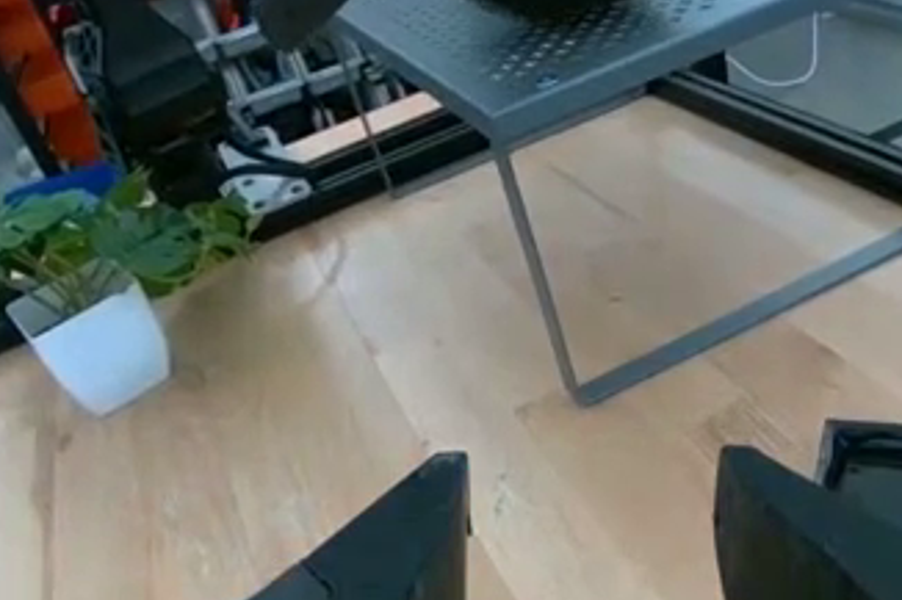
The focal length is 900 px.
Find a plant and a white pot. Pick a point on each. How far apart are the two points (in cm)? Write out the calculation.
Plant: at (40, 241), depth ≈ 48.4 cm
White pot: at (100, 349), depth ≈ 51.1 cm
Offset across the image ≈ 6.3 cm
Depth offset = 51.1 - 48.4 = 2.7 cm
Total distance = √(offset across the image² + depth offset²) = √(6.3² + 2.7²) = 6.9 cm
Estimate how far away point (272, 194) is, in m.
0.684
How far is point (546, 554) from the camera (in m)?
0.366
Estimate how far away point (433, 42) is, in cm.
45.7
